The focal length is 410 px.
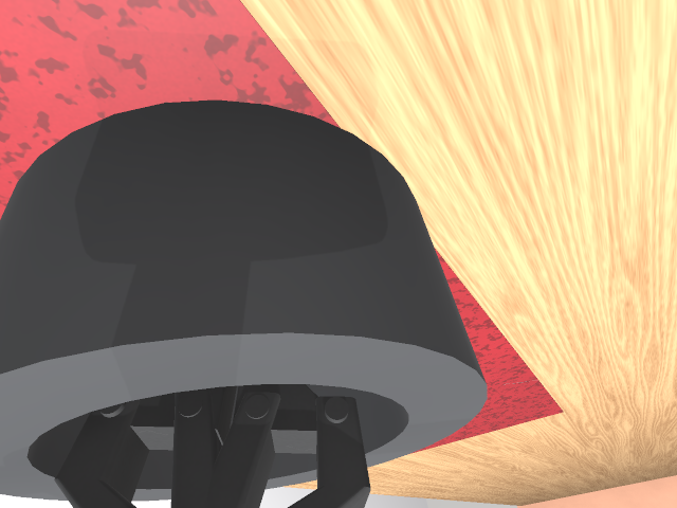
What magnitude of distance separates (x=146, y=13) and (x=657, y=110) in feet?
0.350

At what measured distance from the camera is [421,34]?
7.3 cm

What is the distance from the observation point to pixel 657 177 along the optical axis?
115 millimetres

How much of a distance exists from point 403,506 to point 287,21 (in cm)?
142.0

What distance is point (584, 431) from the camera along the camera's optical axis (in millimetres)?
405

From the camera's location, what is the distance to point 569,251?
138mm

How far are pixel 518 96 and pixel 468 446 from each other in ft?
1.207

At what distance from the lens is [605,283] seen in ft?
0.527

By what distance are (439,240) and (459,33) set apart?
0.060 m

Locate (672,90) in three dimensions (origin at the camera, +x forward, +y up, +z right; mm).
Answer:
(92, 35, 72)

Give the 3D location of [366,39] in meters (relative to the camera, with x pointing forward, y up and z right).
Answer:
(0.072, 0.037, 0.005)

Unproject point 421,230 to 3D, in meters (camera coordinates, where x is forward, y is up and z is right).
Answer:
(0.087, 0.005, 0.017)

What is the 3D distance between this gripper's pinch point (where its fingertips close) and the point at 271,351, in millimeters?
50

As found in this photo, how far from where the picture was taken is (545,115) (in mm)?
92

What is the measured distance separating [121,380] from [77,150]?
4.3cm

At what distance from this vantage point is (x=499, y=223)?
12.0 centimetres

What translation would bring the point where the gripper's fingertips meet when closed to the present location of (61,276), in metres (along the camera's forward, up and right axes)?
(-0.048, 0.015, -0.014)

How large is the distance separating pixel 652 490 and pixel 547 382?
1224 millimetres

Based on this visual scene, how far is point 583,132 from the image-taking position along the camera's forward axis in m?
0.098

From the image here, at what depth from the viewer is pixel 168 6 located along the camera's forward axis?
62mm
